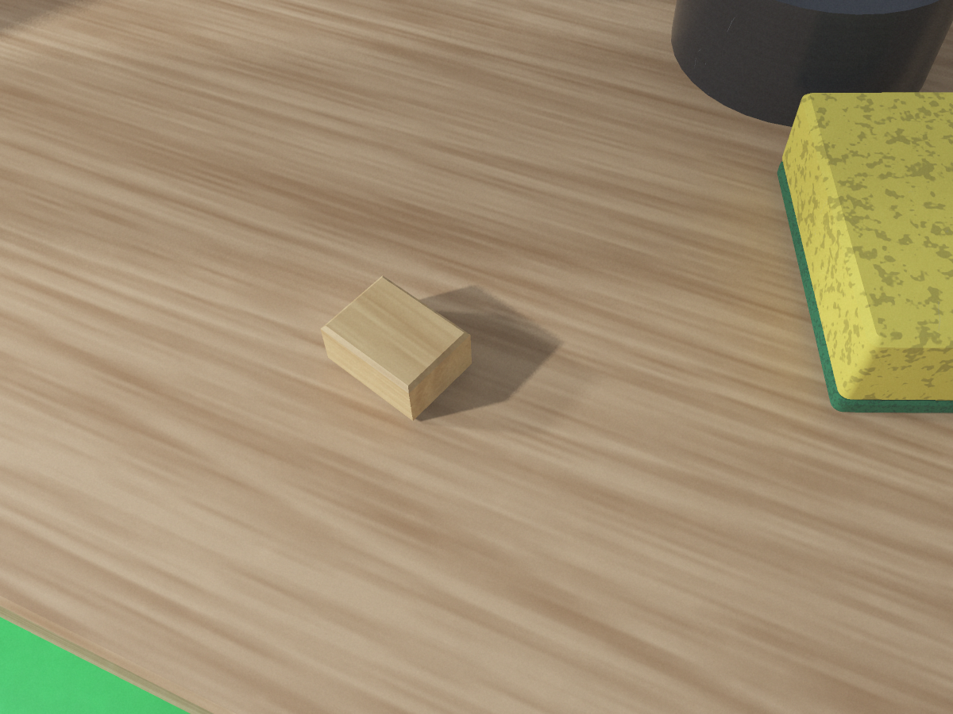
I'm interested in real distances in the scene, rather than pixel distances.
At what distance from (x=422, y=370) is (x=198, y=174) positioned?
13.1 cm

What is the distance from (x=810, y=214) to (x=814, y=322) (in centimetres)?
3.4

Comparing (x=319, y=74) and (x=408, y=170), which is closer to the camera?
(x=408, y=170)

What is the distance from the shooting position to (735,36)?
0.32 metres

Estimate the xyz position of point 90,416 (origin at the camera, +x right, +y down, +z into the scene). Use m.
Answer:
(-0.115, 0.018, 0.274)

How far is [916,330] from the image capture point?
242mm

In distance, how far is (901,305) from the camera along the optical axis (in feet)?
0.81

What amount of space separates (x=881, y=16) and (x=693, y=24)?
0.07 metres

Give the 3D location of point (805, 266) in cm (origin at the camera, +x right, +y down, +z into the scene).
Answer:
(10.5, -2.9, 29.4)

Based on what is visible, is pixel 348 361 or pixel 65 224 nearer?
pixel 348 361

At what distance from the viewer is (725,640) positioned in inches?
9.12

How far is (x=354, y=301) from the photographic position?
0.901 feet

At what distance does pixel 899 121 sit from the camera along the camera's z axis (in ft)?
0.94

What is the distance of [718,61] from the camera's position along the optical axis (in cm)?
33.7

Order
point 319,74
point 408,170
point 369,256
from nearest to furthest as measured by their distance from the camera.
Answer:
point 369,256 → point 408,170 → point 319,74

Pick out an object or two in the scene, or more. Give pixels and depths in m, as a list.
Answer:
- block (397, 347): 0.265 m

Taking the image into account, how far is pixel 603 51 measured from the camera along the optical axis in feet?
1.21

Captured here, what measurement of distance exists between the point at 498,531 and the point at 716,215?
0.456 ft
